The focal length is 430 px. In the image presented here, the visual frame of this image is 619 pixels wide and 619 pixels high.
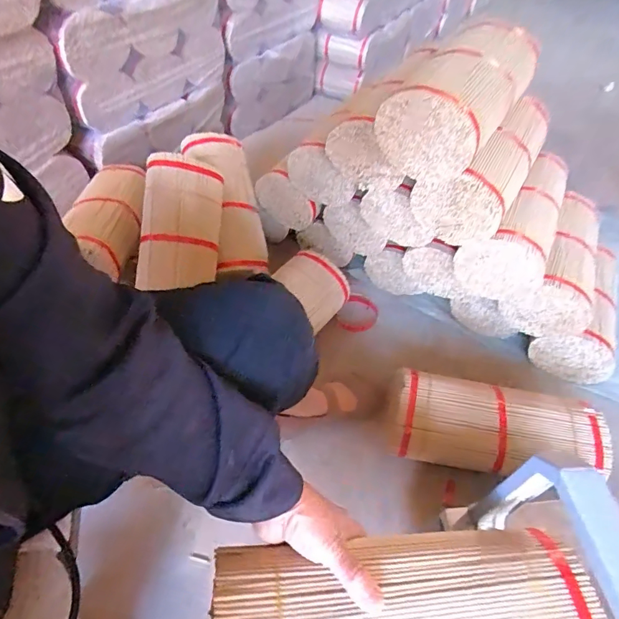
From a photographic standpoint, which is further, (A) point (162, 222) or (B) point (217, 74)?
(B) point (217, 74)

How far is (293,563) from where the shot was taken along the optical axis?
35.5cm

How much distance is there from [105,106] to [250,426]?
3.286 feet

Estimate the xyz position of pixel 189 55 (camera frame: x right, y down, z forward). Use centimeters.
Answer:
(-29.4, -61.8, 104.6)

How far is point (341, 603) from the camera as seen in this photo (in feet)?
1.097

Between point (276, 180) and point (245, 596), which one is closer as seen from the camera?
point (245, 596)

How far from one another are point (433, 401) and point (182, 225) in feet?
1.749

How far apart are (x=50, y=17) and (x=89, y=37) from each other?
13.2 cm

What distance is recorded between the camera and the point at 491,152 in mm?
674

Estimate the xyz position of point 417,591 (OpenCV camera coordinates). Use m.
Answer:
(0.088, 0.230, 0.350)

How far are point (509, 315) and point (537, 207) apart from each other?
0.677ft

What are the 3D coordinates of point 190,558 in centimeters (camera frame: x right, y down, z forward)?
(-17.6, 36.9, 63.7)

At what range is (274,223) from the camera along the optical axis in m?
0.987

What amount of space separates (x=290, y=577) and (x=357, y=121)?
2.042ft

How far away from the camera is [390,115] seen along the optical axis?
1.913 feet

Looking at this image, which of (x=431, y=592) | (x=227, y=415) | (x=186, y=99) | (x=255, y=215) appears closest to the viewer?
(x=227, y=415)

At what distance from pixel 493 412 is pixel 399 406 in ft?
0.471

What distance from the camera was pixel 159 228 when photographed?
755mm

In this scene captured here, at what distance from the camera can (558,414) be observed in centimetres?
67.5

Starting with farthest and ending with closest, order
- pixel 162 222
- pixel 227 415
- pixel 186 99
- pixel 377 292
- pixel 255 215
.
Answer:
pixel 186 99, pixel 377 292, pixel 255 215, pixel 162 222, pixel 227 415

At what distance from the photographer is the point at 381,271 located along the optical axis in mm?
973

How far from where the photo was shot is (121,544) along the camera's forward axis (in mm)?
642

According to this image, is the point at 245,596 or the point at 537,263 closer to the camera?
the point at 245,596
